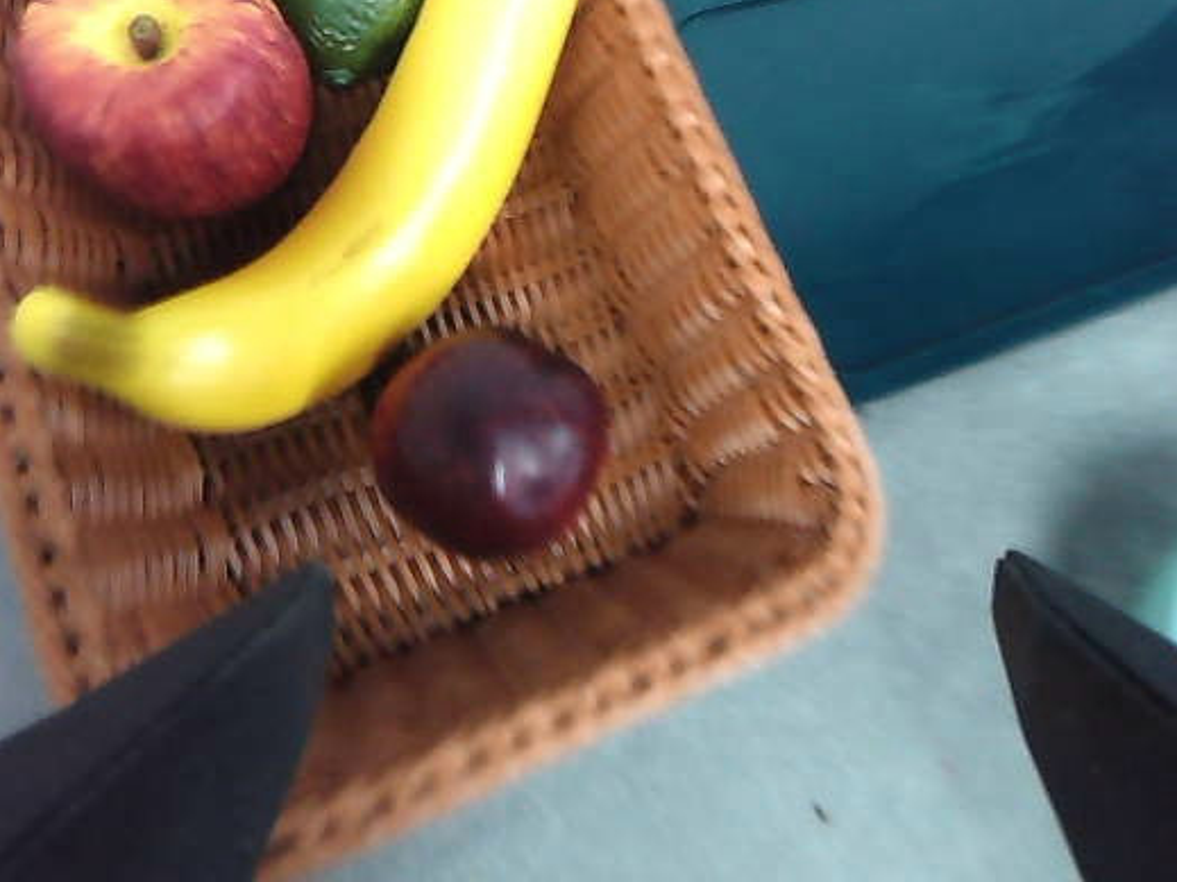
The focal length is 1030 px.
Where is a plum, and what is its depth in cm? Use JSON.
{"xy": [488, 441], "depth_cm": 24.8}
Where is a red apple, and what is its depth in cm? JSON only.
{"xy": [159, 71], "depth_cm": 25.2}
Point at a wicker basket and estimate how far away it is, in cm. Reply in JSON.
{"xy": [708, 363], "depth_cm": 30.0}
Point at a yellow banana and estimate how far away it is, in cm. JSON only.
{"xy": [359, 202], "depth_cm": 28.0}
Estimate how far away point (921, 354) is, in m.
0.35
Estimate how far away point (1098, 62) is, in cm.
41.1
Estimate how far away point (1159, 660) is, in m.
0.09
